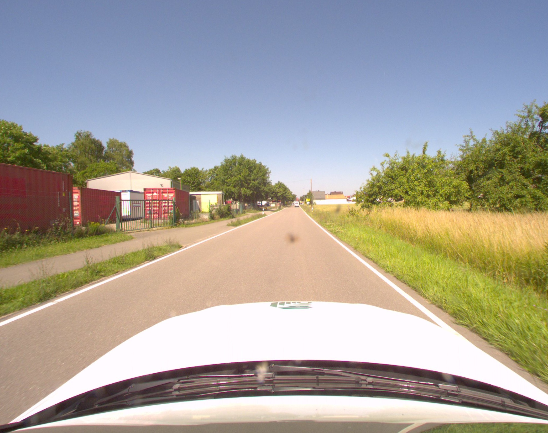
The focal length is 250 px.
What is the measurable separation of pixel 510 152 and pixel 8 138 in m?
60.8

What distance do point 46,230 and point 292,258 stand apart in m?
10.5

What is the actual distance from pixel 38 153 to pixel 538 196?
205 ft

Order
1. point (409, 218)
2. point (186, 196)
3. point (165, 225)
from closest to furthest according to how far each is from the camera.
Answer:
point (409, 218) < point (165, 225) < point (186, 196)

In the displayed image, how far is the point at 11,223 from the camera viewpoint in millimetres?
9480

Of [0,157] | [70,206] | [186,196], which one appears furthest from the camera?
[0,157]

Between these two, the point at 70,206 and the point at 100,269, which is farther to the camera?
the point at 70,206

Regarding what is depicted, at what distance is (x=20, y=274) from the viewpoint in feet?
20.8

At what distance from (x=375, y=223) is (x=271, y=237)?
6.04 meters

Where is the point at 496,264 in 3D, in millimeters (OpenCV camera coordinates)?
(4596, 987, 5060)

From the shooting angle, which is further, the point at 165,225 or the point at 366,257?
the point at 165,225

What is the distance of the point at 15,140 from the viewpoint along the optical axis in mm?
40494

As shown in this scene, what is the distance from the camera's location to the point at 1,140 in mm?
38550

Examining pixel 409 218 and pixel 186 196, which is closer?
pixel 409 218

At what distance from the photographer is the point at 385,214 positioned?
40.9ft

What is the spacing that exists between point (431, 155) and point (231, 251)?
573 inches

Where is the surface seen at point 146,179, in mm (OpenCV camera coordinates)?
(-15047, -4382, 30868)

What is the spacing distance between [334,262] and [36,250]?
364 inches

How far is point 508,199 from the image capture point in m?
15.4

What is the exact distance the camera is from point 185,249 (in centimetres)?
937

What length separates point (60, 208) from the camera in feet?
38.3

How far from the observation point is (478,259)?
228 inches

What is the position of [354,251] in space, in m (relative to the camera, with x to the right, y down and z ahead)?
(2.64, 1.12, 8.27)
